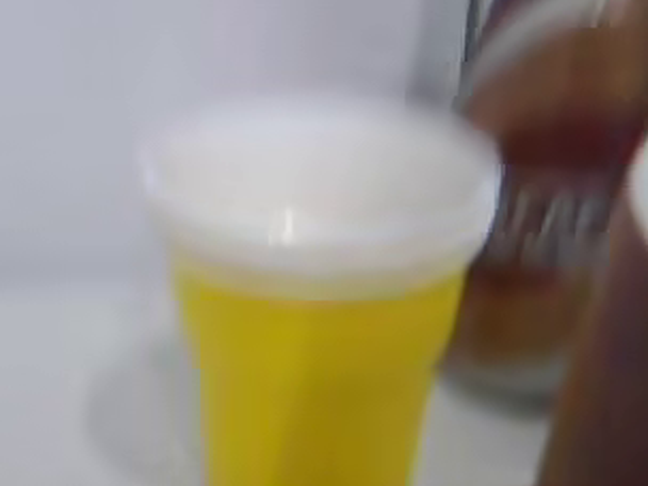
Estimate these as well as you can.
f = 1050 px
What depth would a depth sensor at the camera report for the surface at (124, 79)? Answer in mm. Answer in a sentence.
Its depth is about 312 millimeters.
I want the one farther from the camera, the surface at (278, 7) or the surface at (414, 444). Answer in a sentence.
I'd go with the surface at (278, 7).
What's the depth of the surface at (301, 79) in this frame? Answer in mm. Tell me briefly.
Maybe 323 millimeters.
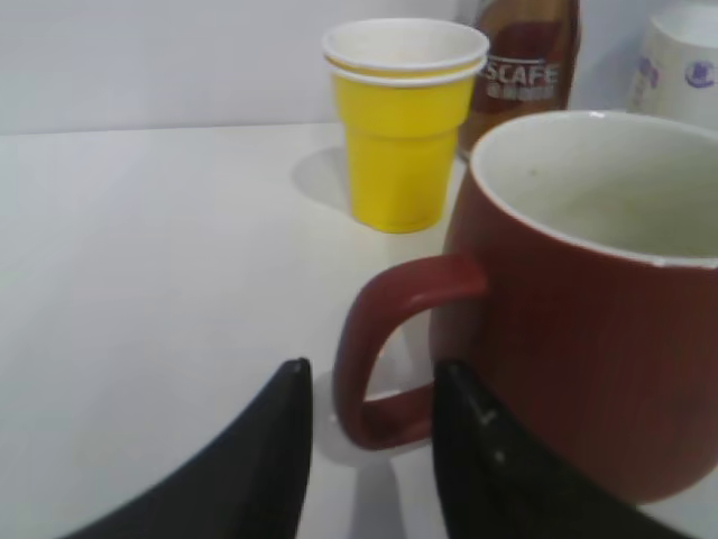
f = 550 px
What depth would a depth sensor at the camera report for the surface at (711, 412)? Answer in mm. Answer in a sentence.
Its depth is about 122 millimeters.
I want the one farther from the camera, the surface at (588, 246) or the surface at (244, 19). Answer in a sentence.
I'd go with the surface at (244, 19).
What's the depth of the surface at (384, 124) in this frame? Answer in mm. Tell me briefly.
Maybe 225 millimeters.
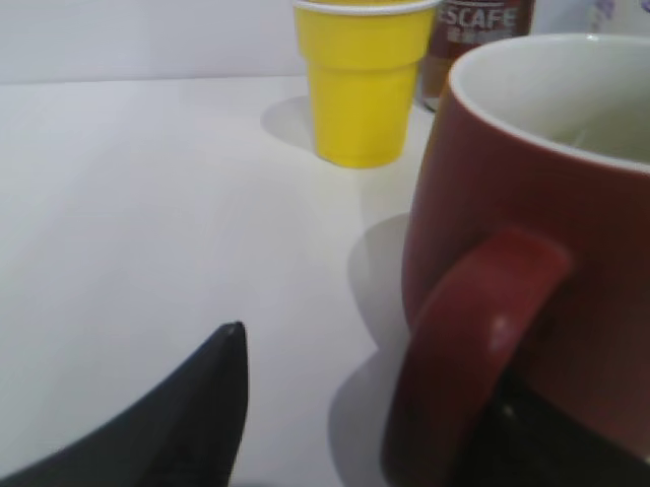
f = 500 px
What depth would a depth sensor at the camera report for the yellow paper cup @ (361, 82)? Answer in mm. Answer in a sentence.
Its depth is about 217 millimeters.
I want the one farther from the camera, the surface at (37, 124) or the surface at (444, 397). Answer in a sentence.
I'd go with the surface at (37, 124).
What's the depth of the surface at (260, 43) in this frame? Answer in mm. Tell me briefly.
Maybe 347 millimeters.
